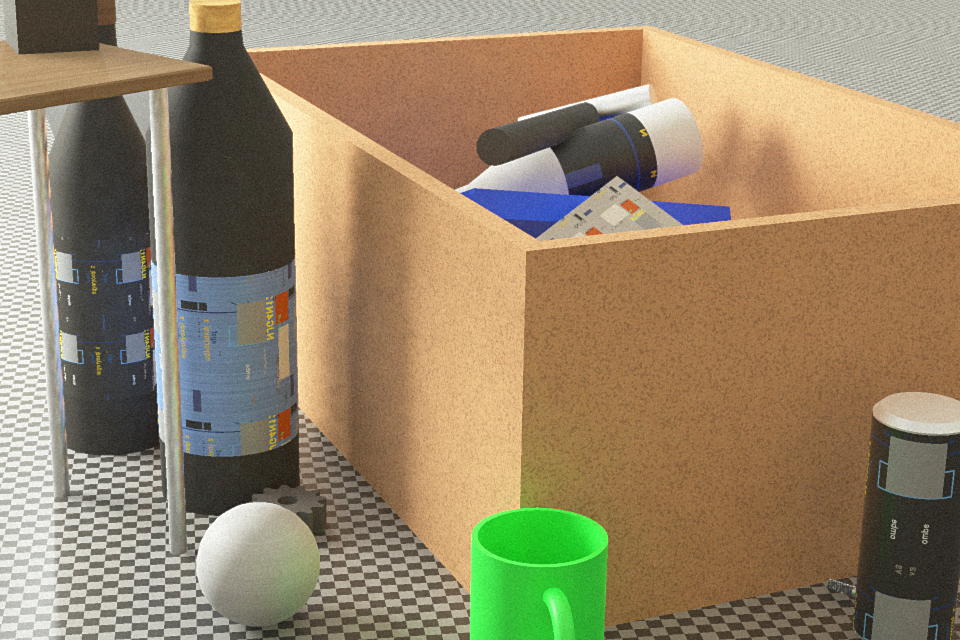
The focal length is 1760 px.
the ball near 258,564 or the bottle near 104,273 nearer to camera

Should be the ball.

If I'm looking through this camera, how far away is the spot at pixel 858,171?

Its depth is about 126 cm.

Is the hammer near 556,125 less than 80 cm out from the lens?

no

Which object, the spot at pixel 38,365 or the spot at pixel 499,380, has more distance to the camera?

Looks like the spot at pixel 38,365.

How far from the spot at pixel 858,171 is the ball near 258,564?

57 cm or so.

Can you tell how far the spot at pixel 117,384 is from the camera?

Roughly 117 cm.

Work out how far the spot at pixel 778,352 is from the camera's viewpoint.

It's roughly 96 cm from the lens.

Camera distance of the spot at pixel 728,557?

Looks like 98 cm.

